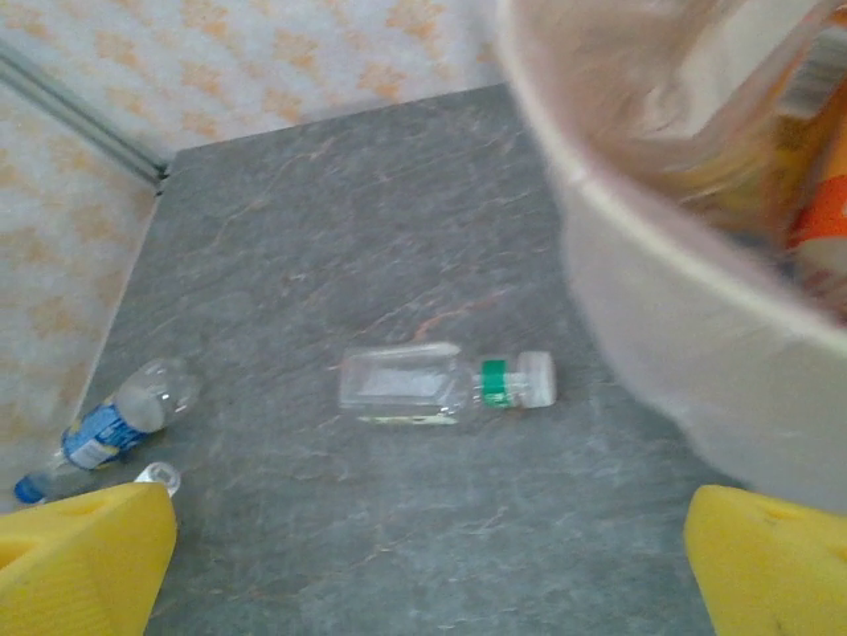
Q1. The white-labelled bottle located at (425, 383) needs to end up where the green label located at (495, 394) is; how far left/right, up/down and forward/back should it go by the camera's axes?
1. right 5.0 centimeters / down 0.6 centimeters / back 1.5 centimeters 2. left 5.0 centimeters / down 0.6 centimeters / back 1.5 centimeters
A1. 1

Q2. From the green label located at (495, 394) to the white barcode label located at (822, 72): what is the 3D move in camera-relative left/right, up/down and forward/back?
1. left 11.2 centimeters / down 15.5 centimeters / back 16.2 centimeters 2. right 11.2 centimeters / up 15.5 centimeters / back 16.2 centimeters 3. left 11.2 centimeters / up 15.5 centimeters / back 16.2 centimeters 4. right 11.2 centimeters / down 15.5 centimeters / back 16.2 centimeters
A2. 2

